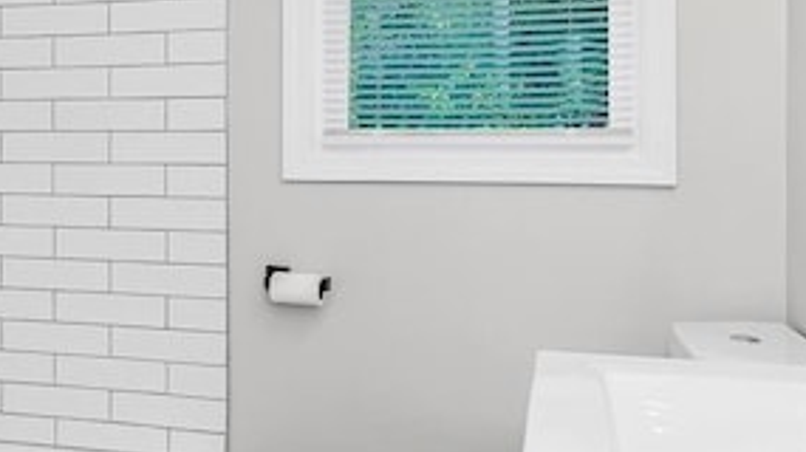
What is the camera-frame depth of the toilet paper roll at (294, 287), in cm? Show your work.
Edges: (266, 286), (330, 291)
Actual size across the line of sight ≈ 15.4 cm
Size in pixels = √((330 − 266)² + (291 − 286)²) = 64 px
Focal length ≈ 930 px
Depth = focal length × actual size ÷ size in pixels = 930 × 15.4 ÷ 64 = 223.8 cm
